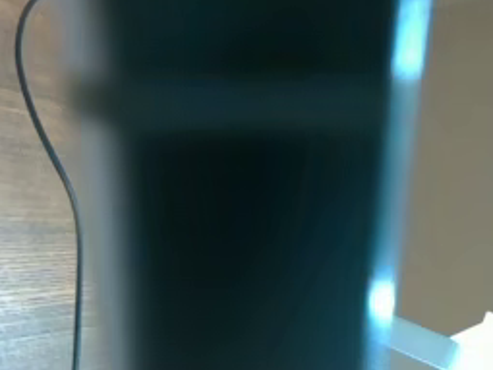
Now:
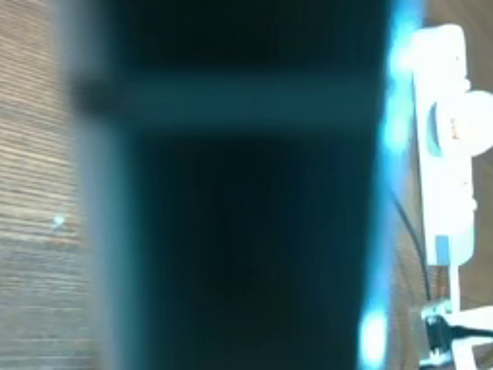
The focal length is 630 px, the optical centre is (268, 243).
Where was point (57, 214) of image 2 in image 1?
out of view
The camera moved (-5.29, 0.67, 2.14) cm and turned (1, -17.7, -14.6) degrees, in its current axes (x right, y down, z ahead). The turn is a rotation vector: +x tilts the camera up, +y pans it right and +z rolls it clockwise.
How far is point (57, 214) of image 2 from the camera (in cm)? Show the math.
Same point in image 1: out of view, so can't triangulate
Depth ≈ 30.1 cm
